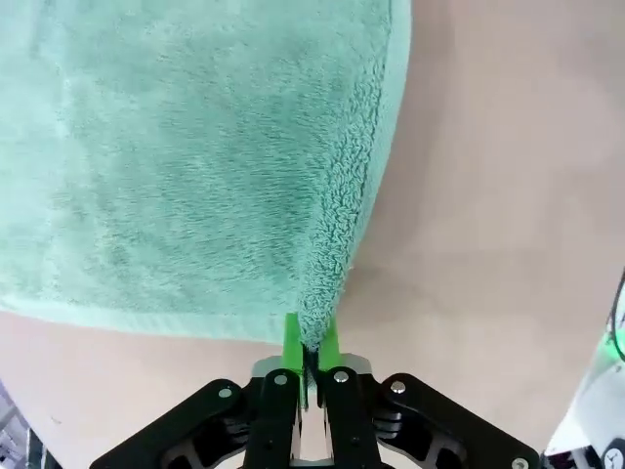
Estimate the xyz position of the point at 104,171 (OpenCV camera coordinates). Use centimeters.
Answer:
(-11.1, -3.7, 16.5)

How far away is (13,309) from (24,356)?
68mm

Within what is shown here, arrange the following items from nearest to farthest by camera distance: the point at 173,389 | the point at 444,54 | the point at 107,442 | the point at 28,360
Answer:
the point at 444,54, the point at 173,389, the point at 28,360, the point at 107,442

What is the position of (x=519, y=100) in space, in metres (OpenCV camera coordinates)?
(0.091, -0.062, 0.128)

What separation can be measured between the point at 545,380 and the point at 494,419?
0.148ft

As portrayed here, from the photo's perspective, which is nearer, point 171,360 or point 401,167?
point 401,167

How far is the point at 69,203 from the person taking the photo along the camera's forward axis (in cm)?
17.6

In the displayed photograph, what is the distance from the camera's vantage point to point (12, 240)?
19.3 cm

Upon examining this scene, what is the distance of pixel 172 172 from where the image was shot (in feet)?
0.52

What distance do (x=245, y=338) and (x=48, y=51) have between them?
0.668 feet

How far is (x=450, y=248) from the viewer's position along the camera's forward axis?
0.16m

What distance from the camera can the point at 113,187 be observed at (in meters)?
0.17

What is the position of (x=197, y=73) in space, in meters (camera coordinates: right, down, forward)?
(-0.051, -0.074, 0.140)

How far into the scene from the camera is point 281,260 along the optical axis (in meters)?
0.17

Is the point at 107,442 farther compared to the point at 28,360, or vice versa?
the point at 107,442

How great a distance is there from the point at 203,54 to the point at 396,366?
190 millimetres

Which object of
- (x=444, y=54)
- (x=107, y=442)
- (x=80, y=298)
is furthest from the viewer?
(x=107, y=442)

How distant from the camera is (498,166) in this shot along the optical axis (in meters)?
0.14

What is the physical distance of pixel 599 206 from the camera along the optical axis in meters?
0.14

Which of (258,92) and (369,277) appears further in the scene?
(369,277)

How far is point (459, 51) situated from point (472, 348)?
0.502 ft

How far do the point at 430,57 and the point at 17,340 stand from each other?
39.7 centimetres

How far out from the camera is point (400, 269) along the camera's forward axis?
0.548 feet
